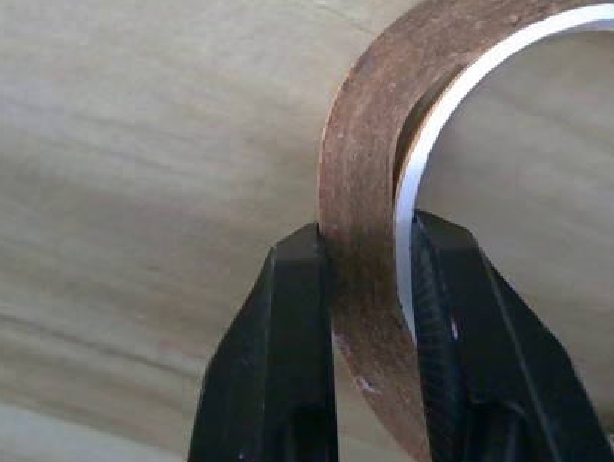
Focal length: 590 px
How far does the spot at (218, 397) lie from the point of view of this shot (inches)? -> Estimated at 3 in.
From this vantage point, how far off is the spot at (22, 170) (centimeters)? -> Roughly 11 cm from the viewpoint.
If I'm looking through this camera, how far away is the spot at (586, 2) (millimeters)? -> Roughly 98 mm.
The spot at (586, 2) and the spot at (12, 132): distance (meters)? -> It's about 0.11 m.
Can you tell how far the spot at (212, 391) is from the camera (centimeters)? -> 7 cm or so.
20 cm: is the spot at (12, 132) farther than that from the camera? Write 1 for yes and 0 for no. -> 0
